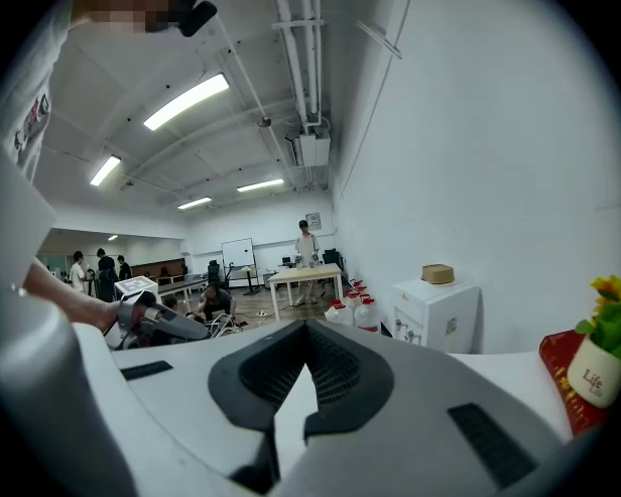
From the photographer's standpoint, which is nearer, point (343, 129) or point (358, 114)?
point (358, 114)

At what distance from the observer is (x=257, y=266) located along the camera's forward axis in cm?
508.2

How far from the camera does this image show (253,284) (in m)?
5.03

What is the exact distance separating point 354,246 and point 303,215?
2.72 m

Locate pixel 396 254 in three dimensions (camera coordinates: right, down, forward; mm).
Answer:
(761, 57, 1243)

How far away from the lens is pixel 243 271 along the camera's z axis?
468.3cm

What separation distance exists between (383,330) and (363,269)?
1.03 metres

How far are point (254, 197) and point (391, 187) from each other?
193.87 inches

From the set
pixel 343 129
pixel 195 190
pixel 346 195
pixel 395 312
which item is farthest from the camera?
pixel 195 190

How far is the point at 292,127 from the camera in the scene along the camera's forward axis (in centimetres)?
240.8

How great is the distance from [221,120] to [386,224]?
3162mm

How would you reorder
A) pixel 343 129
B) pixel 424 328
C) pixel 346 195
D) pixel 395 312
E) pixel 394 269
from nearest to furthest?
pixel 424 328 → pixel 395 312 → pixel 394 269 → pixel 343 129 → pixel 346 195

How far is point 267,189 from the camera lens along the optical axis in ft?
15.58

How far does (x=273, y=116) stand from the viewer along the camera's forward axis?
212.4 cm

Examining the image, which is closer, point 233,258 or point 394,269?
point 394,269

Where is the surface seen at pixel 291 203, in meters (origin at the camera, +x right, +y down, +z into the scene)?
(-0.640, -1.563, 5.060)

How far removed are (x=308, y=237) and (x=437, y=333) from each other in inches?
110.23

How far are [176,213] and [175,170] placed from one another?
7.811ft

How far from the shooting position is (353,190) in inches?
89.20

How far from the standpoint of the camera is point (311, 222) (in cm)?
505.8

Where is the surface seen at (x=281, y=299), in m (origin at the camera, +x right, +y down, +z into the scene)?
(-0.677, 1.223, 3.469)

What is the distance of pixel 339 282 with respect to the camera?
2.02 m

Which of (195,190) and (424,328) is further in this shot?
(195,190)
